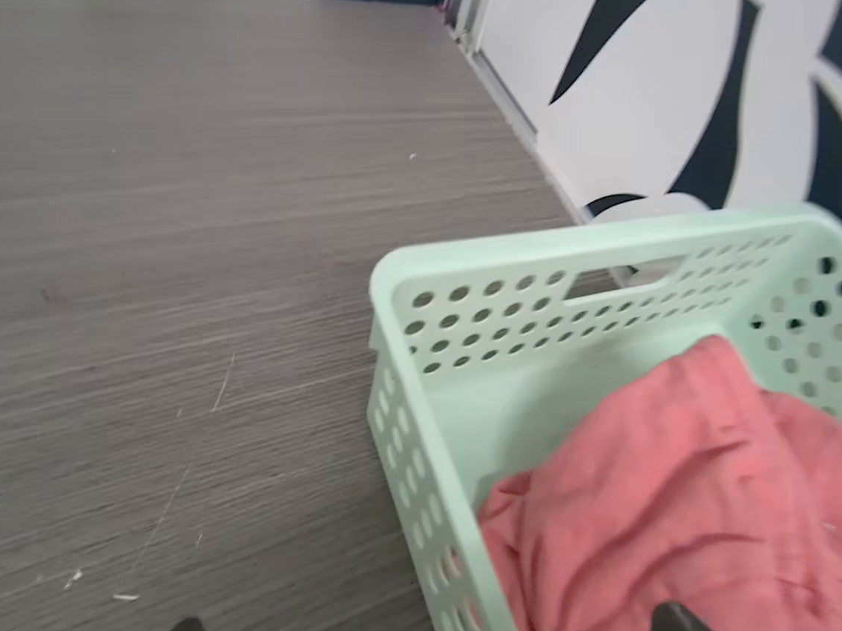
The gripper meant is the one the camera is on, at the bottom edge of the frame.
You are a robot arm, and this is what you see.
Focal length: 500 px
Prompt: In this wrist-cam shot, is the pale green perforated basket at (501, 359) right of the fingers?
Response: yep

Prompt: Determine the axial distance between the fingertips and the pale green perforated basket at (501, 359). Use inches.
Response: about 6 inches

